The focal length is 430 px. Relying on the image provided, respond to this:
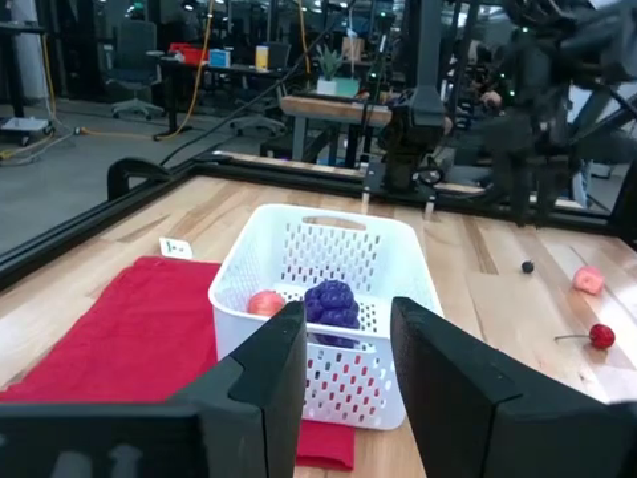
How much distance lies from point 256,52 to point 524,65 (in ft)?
13.283

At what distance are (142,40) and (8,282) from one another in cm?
472.5

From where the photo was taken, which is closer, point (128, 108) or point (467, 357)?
point (467, 357)

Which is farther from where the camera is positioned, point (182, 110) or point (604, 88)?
point (182, 110)

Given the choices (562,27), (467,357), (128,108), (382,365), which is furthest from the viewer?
(128,108)

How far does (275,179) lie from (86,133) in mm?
4416

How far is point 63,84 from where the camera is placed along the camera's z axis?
15.225 feet

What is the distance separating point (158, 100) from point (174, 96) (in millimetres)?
404

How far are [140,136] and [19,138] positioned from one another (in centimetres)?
107.3

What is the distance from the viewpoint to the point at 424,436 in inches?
3.29

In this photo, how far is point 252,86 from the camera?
4.532 metres

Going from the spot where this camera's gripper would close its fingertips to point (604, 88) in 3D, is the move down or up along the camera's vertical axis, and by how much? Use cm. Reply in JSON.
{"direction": "up", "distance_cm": 17.3}

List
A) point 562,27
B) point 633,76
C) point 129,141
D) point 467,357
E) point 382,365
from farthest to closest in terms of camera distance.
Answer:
point 129,141 → point 562,27 → point 633,76 → point 382,365 → point 467,357

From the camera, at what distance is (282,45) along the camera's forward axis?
160.74 inches

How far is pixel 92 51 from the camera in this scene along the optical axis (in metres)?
4.604

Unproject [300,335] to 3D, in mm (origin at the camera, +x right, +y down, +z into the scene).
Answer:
(-4, 19, 85)

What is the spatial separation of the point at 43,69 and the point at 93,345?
5.094 m

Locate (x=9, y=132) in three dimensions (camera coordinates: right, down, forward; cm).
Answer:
(-276.1, -95.6, 373.7)

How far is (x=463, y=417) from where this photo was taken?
6.7cm

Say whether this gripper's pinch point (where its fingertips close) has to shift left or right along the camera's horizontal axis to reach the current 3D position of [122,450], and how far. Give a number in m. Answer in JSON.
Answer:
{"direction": "left", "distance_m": 0.024}

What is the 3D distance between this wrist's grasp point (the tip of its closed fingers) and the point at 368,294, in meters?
0.364

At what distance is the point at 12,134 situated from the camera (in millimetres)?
3758

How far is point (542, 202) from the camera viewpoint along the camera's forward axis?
1.634ft

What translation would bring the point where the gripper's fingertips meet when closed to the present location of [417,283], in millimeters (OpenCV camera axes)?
(73, 16, 244)

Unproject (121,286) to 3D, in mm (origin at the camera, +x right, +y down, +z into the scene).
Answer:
(-201, 48, 430)

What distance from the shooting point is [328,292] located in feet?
1.228
